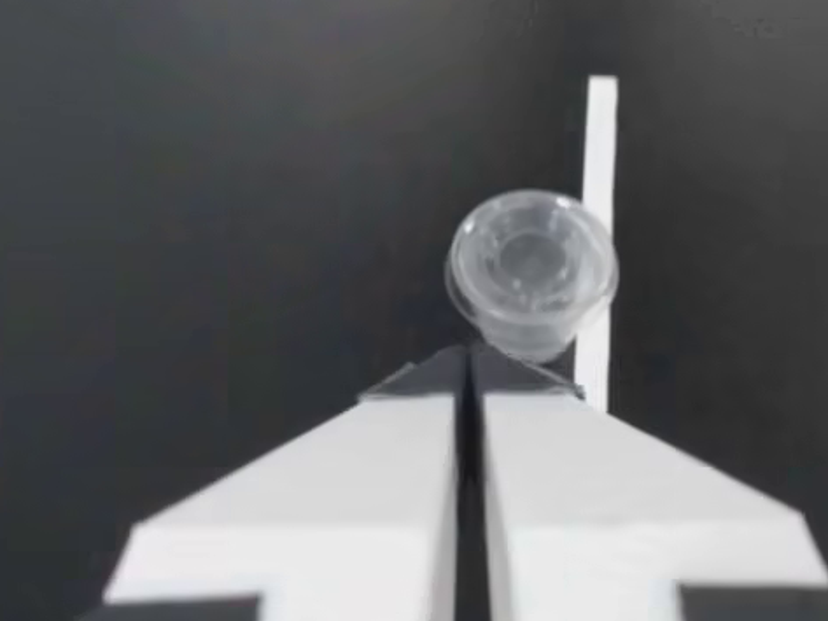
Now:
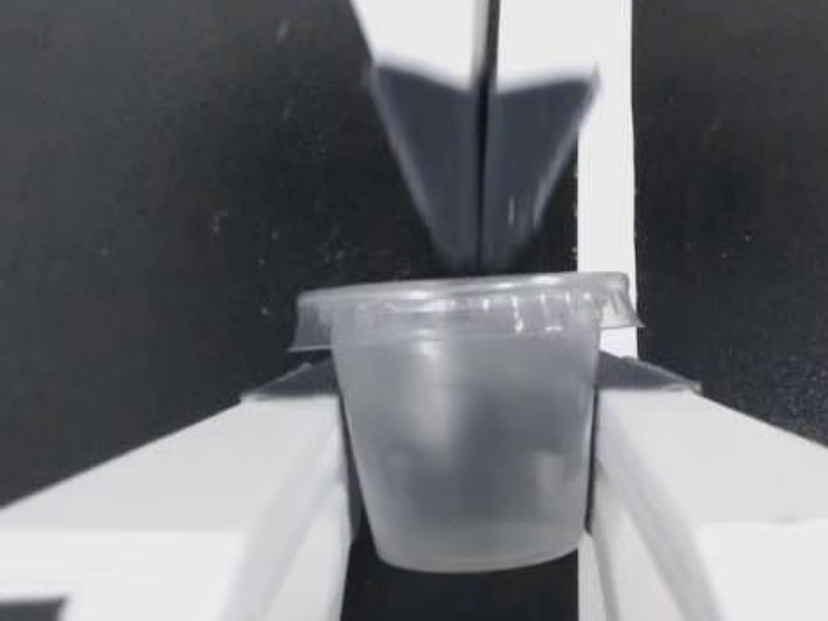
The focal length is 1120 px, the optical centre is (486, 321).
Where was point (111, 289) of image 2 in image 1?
[350, 270]
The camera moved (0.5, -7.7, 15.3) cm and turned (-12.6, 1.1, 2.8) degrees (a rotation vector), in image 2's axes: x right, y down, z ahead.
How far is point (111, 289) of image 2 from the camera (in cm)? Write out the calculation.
In image 1: (350, 270)
Lens distortion: small
With the camera's turn undone = (350, 270) rotated by (12.6, -1.1, -2.8) degrees = (314, 24)
Disparity in y = 24 - 289 = -265 px
Pixels from centre = 24 - 321 = -297 px
Depth = (focal length × move down - pixels from centre × move ahead) / disparity = (1120 × (-7.7) - (-297) × 15.3) / (-265) = (-8624 - (-4544.1)) / (-265) = -4079.9 / (-265) = 15.4 cm
